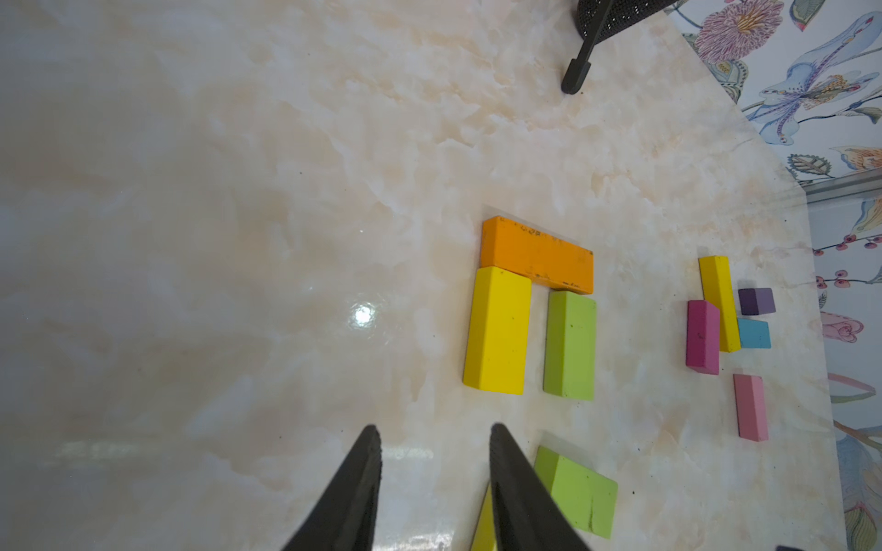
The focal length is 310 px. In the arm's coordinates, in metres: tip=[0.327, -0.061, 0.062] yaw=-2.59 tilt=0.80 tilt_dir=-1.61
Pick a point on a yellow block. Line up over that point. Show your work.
Yellow block: pixel (500, 301)
Where the gripper would land: (378, 405)
Gap right in the picture ~ 0.062 m
Gap up in the picture ~ 0.045 m
Picture right, in the arm's axes = (cos(yaw), sin(yaw)) = (cos(-2.59), sin(-2.59)) = (-0.852, -0.524)
Picture up, in the arm's axes = (-sin(yaw), cos(yaw)) = (0.524, -0.852)
Move = gap right * picture right + gap up * picture up = 0.062 * (-0.852, -0.524) + 0.045 * (0.524, -0.852) = (-0.029, -0.071) m
New position = tip + move = (0.327, -0.061) + (-0.029, -0.071) = (0.298, -0.132) m
Distance to move = sqrt((-0.029)**2 + (-0.071)**2) = 0.077 m
Lined up before moving (within 0.02 m)? 0.077 >= 0.02, so no
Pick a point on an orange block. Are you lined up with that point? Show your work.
Orange block: pixel (519, 249)
Where the gripper would land: (378, 405)
Gap right in the picture ~ 0.077 m
Gap up in the picture ~ 0.074 m
Picture right, in the arm's axes = (cos(yaw), sin(yaw)) = (cos(-2.59), sin(-2.59)) = (-0.852, -0.524)
Picture up, in the arm's axes = (-sin(yaw), cos(yaw)) = (0.524, -0.852)
Move = gap right * picture right + gap up * picture up = 0.077 * (-0.852, -0.524) + 0.074 * (0.524, -0.852) = (-0.027, -0.103) m
New position = tip + move = (0.327, -0.061) + (-0.027, -0.103) = (0.300, -0.164) m
Distance to move = sqrt((-0.027)**2 + (-0.103)**2) = 0.106 m
Lined up (within 0.02 m)? 0.106 >= 0.02, so no
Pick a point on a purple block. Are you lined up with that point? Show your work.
Purple block: pixel (703, 316)
Where the gripper would land: (378, 405)
Gap right in the picture ~ 0.310 m
Gap up in the picture ~ 0.040 m
Picture right, in the arm's axes = (cos(yaw), sin(yaw)) = (cos(-2.59), sin(-2.59)) = (-0.852, -0.524)
Picture up, in the arm's axes = (-sin(yaw), cos(yaw)) = (0.524, -0.852)
Move = gap right * picture right + gap up * picture up = 0.310 * (-0.852, -0.524) + 0.040 * (0.524, -0.852) = (-0.243, -0.197) m
New position = tip + move = (0.327, -0.061) + (-0.243, -0.197) = (0.084, -0.258) m
Distance to move = sqrt((-0.243)**2 + (-0.197)**2) = 0.313 m
Lined up (within 0.02 m)? 0.313 >= 0.02, so no
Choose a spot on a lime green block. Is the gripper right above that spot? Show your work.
Lime green block: pixel (571, 337)
Where the gripper would land: (378, 405)
Gap right in the picture ~ 0.117 m
Gap up in the picture ~ 0.026 m
Picture right, in the arm's axes = (cos(yaw), sin(yaw)) = (cos(-2.59), sin(-2.59)) = (-0.852, -0.524)
Picture up, in the arm's axes = (-sin(yaw), cos(yaw)) = (0.524, -0.852)
Move = gap right * picture right + gap up * picture up = 0.117 * (-0.852, -0.524) + 0.026 * (0.524, -0.852) = (-0.086, -0.083) m
New position = tip + move = (0.327, -0.061) + (-0.086, -0.083) = (0.241, -0.144) m
Distance to move = sqrt((-0.086)**2 + (-0.083)**2) = 0.120 m
Lined up (within 0.02 m)? 0.120 >= 0.02, so no
